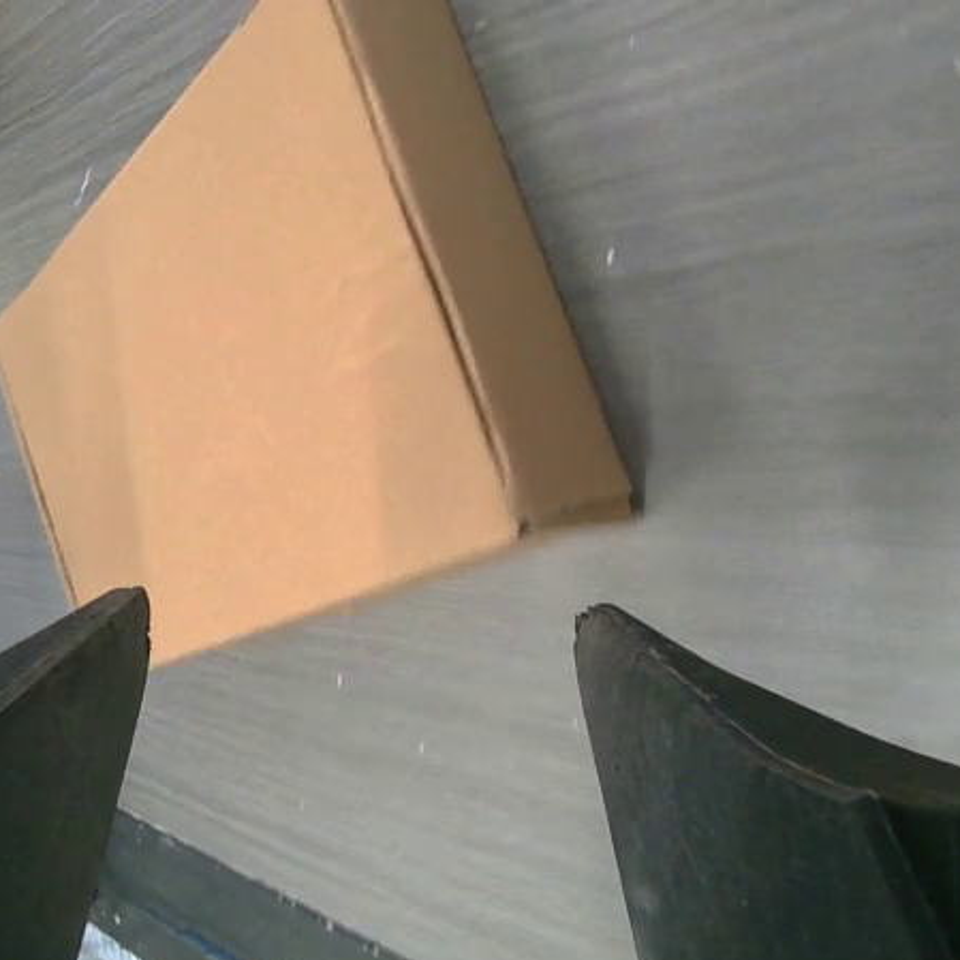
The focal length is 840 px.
Question: How much further along its pointing direction must the tool tip go to reach the level of the box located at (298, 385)?
Answer: The gripper's remaining advance to be level with the box is 12.1 cm.

Question: sideways move needed to align with the box?
Answer: The horizontal offset in the image from the tool tip to the box is 2.2 cm left.

